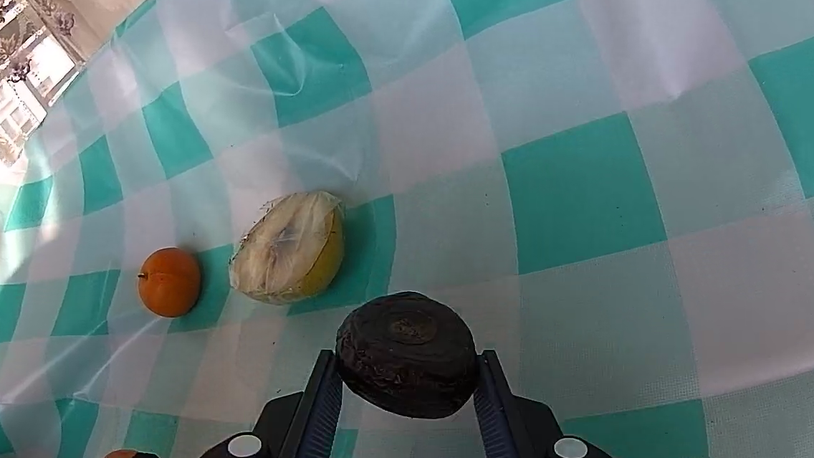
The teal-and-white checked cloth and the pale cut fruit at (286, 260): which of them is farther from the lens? The pale cut fruit.
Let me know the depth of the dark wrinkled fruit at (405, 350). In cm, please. Roughly 11.0 cm.
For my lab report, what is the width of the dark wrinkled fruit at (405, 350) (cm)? Roughly 3.9 cm.
